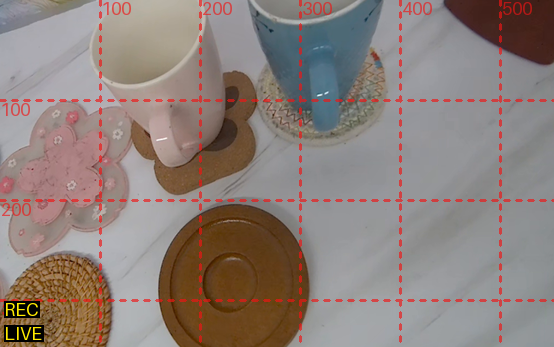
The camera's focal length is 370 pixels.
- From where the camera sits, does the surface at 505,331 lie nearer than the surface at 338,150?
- yes
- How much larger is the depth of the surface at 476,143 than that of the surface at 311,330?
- 4.3 cm
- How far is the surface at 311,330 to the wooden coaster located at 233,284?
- 6.0 cm
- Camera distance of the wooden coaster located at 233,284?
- 26.3 cm
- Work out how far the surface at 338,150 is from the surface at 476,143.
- 9.3 cm
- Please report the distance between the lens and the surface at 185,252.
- 27.3 cm
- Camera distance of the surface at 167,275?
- 26.5 cm
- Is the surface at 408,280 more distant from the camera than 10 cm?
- yes
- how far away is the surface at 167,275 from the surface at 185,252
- 2.1 cm
